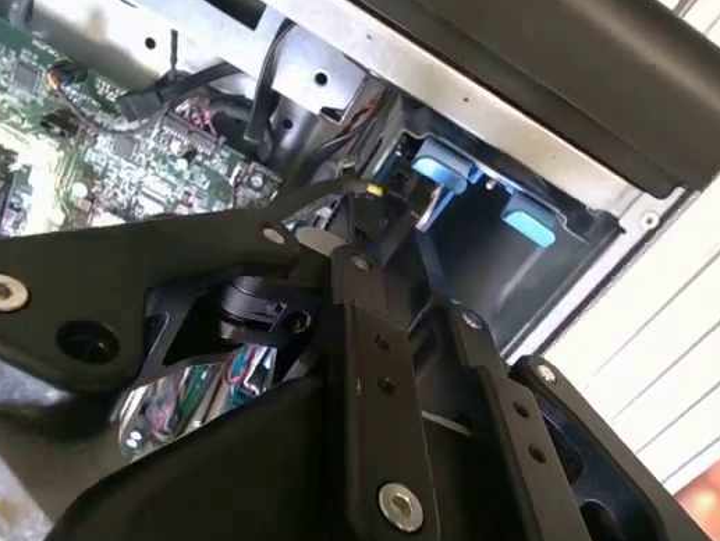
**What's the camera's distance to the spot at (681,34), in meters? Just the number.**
0.132

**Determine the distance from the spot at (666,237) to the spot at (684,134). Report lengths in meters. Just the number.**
0.221

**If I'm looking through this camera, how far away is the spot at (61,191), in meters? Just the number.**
0.318

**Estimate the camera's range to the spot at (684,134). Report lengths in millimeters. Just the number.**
137

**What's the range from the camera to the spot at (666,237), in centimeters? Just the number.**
33.1

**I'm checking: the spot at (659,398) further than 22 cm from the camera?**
yes

